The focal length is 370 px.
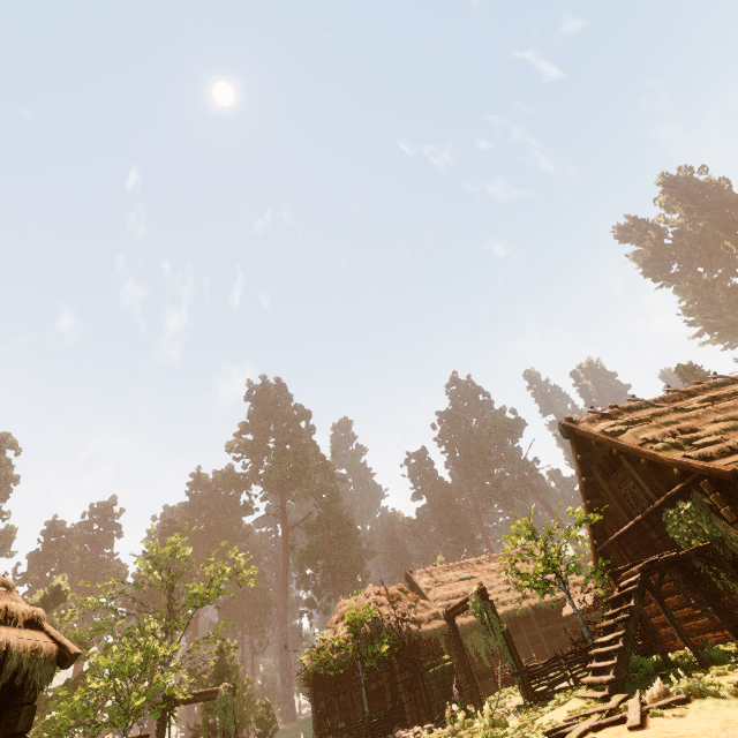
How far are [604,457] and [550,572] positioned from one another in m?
5.25

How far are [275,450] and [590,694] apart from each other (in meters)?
57.4

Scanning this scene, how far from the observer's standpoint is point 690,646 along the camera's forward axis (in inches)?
339

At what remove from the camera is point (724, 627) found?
10656mm

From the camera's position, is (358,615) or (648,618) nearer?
(648,618)

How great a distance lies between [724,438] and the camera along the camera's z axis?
11188 mm

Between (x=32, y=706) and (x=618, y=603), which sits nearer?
(x=32, y=706)

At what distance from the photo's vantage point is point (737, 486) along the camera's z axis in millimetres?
9234

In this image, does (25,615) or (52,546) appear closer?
(25,615)

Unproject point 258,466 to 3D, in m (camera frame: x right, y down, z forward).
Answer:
(-18.78, 16.62, 62.94)

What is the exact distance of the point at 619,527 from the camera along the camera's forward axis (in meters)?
14.7

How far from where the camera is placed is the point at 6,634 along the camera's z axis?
5.97 metres

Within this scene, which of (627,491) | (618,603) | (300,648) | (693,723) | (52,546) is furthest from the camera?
(300,648)

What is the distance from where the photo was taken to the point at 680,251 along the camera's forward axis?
76812mm

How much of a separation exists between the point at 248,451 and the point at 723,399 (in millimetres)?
59295

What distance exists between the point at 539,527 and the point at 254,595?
5426 cm

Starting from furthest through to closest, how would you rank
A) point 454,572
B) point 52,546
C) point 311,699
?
1. point 52,546
2. point 454,572
3. point 311,699

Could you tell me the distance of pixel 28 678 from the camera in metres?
6.01

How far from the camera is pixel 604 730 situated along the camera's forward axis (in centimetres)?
667

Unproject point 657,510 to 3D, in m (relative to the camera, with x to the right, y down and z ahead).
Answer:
(9.43, 4.61, 12.05)

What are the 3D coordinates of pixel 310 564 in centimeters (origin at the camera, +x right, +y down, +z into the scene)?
(-861, 2890, 5456)

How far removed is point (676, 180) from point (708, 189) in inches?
262

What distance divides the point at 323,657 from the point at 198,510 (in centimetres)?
5424
